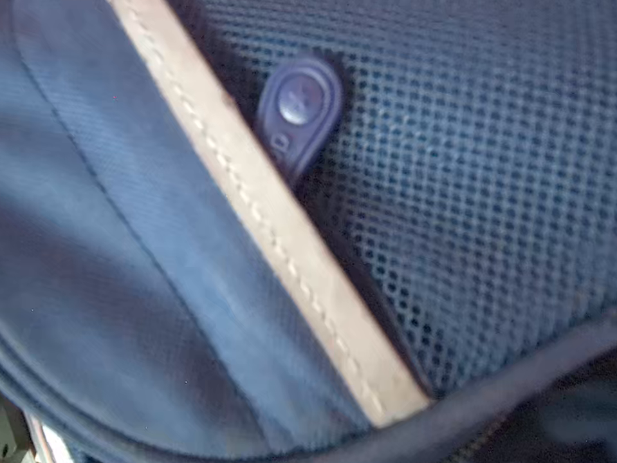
Give me the range from the camera to the point at 424,20. Give it in cm. I'd estimate 6.9 centimeters.
between the point at 20,114 and the point at 447,207 which is further from camera Probably the point at 20,114.
So is the point at 47,28 further from the camera than 20 centimeters, would you say? (yes/no) no
Guess how far the point at 262,24 is from the lens. Give it in cm. About 7.9 centimeters from the camera.
what is distance of the point at 76,57 to the camera
Give it in cm. It's roughly 8.7 centimeters from the lens.
